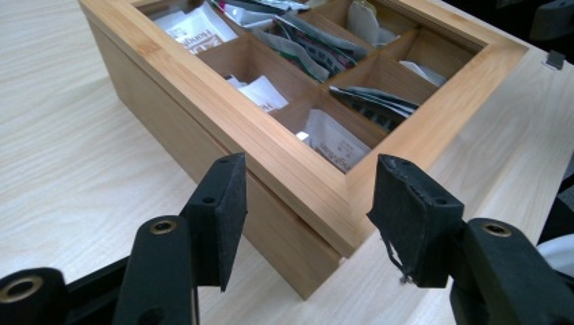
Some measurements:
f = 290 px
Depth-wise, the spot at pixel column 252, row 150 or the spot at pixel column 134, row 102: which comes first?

The spot at pixel column 252, row 150

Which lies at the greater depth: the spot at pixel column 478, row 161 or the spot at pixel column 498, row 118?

The spot at pixel column 498, row 118

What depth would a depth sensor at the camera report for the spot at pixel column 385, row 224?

9.1cm

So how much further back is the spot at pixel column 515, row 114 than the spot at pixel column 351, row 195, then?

20.1cm

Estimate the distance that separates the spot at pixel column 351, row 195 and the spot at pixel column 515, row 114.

31.0cm

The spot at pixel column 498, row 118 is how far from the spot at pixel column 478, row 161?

8.1cm

